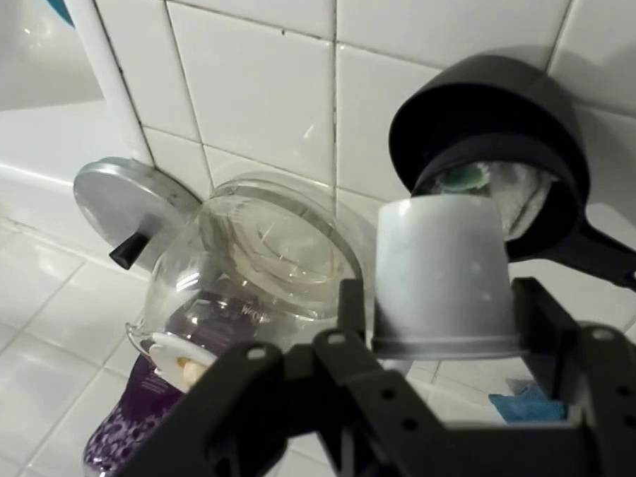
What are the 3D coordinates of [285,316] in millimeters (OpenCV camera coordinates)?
(-30, 73, 480)

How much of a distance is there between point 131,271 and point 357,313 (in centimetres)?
57.1

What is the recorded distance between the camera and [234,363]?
0.114 metres

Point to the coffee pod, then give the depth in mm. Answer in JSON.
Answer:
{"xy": [444, 262], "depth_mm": 155}

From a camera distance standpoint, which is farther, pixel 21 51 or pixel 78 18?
pixel 21 51

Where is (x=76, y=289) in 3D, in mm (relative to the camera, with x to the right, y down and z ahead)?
(-297, 63, 660)

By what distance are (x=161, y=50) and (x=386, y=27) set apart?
16.7 centimetres

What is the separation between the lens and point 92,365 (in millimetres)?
591

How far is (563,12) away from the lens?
0.734 ft

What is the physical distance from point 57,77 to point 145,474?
1.422 feet

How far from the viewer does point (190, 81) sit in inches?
14.42

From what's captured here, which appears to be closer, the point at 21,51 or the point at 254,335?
the point at 254,335

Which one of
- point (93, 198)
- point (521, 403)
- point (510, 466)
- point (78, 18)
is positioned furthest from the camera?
point (93, 198)

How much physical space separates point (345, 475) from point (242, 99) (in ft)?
0.960

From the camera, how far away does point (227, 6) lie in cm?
30.5

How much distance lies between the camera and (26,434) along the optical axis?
543 mm

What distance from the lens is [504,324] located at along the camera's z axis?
15.1 cm

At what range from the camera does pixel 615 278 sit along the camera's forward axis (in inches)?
10.01
